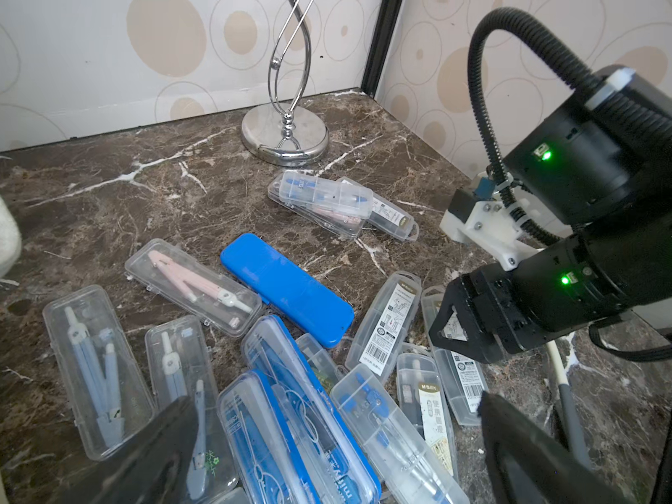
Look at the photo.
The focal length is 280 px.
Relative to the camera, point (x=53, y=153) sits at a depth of 36.5 centimetres.
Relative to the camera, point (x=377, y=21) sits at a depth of 60.5 centimetres.
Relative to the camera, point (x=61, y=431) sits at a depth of 21.3 centimetres.
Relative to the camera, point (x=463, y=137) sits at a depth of 58.4 centimetres.
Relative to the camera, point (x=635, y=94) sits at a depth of 13.6 centimetres.
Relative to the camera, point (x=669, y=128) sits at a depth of 13.0 centimetres.
